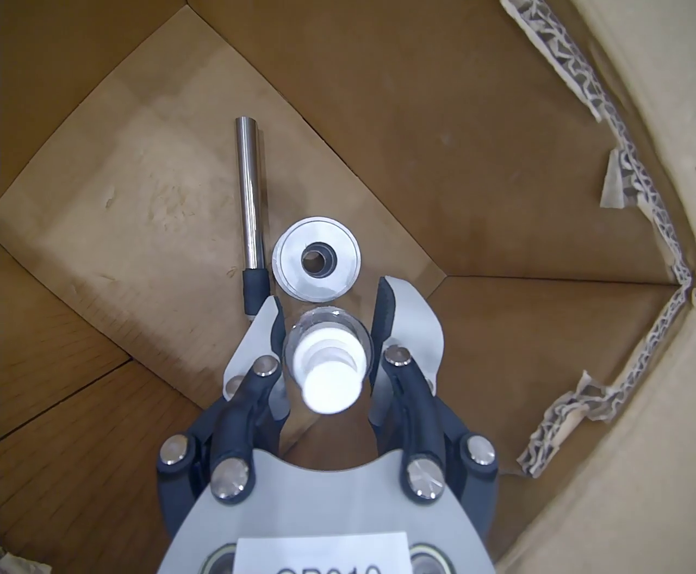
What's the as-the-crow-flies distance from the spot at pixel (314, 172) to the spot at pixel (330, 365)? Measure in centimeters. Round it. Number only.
17
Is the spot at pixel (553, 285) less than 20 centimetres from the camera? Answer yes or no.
Yes.
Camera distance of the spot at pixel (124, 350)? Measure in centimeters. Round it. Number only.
19
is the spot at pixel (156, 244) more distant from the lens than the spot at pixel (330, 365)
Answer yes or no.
Yes.
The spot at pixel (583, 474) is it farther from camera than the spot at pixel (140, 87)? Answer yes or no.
No.
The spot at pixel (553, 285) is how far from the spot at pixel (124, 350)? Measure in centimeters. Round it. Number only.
28
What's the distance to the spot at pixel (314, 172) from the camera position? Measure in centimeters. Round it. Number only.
20
